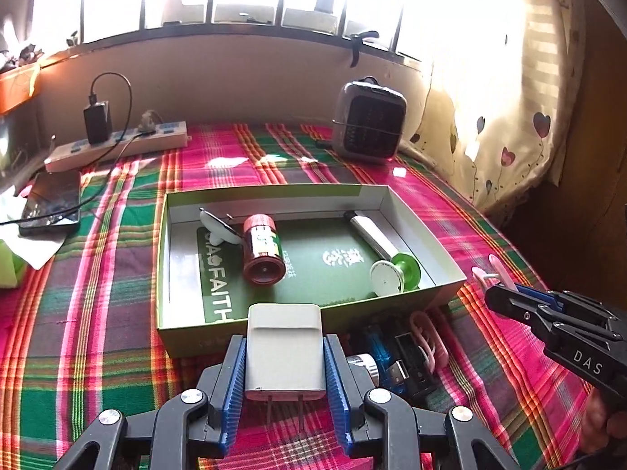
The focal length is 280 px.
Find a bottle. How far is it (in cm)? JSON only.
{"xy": [263, 251], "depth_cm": 19.7}
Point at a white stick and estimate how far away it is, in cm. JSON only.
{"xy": [371, 235], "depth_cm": 26.4}
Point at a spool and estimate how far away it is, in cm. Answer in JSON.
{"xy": [396, 274], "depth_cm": 19.9}
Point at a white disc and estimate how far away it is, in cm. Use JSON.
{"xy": [218, 231], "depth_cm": 22.1}
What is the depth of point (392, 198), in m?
0.289
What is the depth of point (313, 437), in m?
0.142
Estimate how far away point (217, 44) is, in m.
0.404
